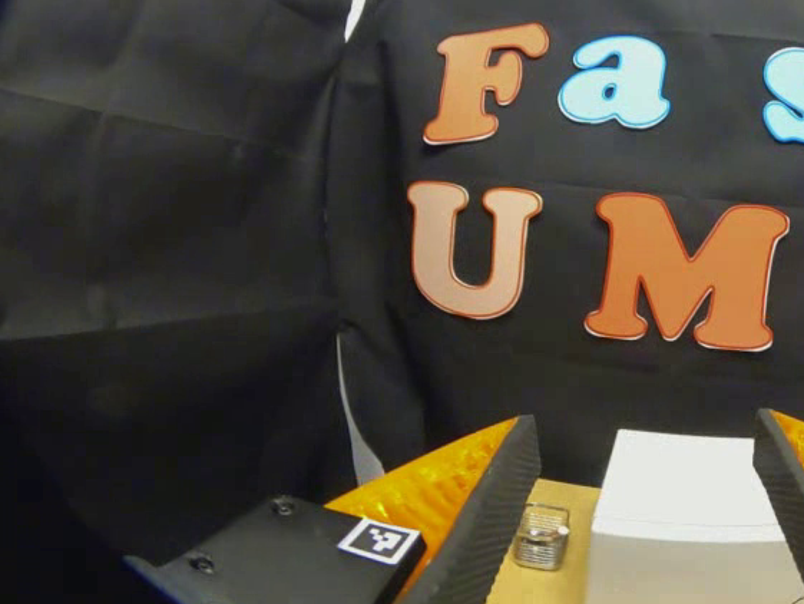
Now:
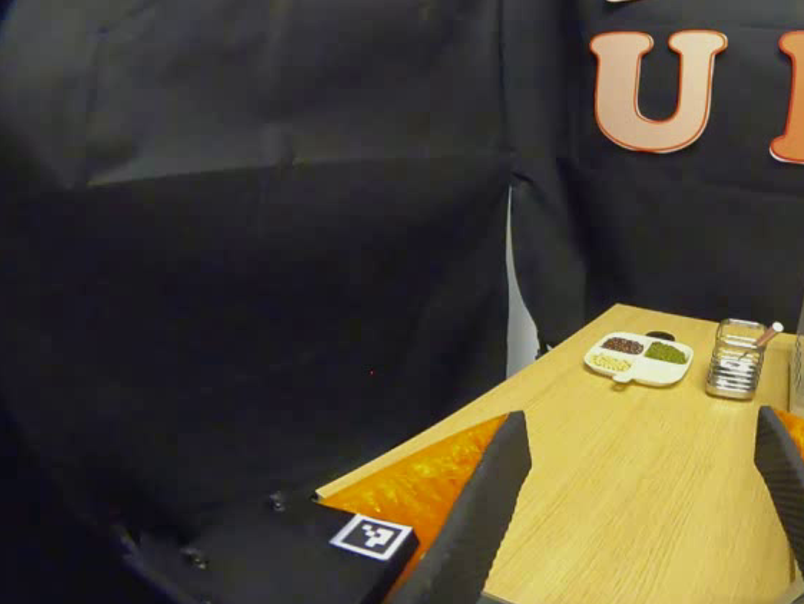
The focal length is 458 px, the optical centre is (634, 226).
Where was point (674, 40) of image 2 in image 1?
[488, 198]
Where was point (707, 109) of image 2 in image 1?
[520, 278]
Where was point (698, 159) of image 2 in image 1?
[513, 329]
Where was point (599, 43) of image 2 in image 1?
[416, 193]
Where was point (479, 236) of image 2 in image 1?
[305, 385]
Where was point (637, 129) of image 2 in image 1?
[452, 293]
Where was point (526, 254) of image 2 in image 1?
[360, 398]
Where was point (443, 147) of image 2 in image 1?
[260, 300]
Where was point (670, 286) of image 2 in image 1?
hidden
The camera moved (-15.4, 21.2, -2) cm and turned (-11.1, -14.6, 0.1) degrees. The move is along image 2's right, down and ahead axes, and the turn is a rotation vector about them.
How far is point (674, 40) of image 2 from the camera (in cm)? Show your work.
Match in image 1: (488, 198)
Lens distortion: too large to triangulate
Estimated depth ~ 93.4 cm
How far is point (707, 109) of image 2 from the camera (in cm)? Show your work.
Match in image 1: (520, 278)
Lens distortion: too large to triangulate
Estimated depth ~ 93.4 cm
